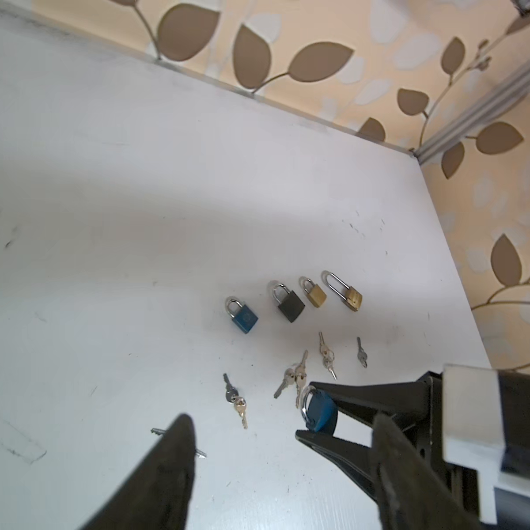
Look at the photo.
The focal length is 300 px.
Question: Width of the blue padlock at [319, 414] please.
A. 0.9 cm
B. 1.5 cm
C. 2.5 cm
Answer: C. 2.5 cm

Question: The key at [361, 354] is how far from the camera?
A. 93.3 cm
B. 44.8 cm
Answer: B. 44.8 cm

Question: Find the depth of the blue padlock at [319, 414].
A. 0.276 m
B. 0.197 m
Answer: B. 0.197 m

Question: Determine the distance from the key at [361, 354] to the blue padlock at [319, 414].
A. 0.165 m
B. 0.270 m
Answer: B. 0.270 m

